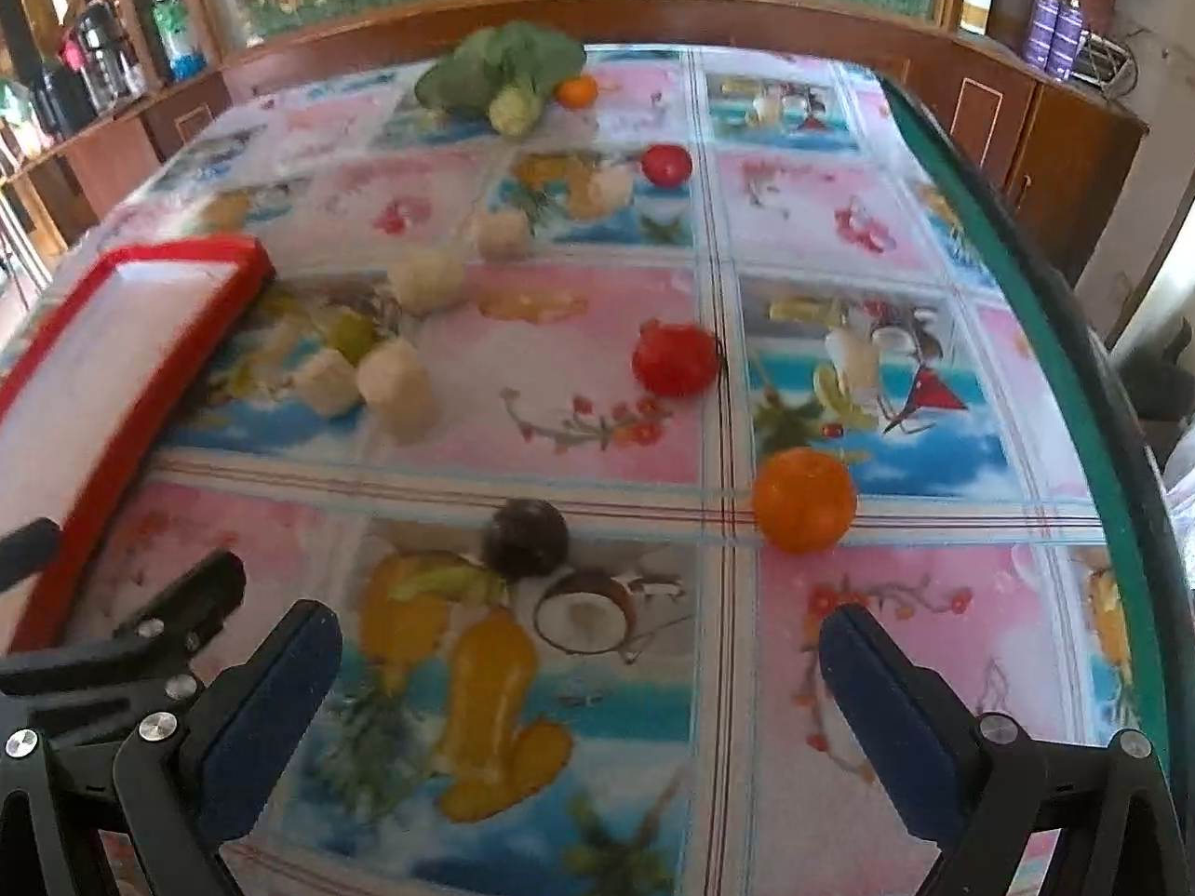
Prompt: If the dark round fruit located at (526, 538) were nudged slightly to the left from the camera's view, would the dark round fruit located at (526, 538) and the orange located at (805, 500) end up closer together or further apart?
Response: Further apart.

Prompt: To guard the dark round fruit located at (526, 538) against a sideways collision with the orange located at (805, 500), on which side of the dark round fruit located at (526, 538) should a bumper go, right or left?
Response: Right.

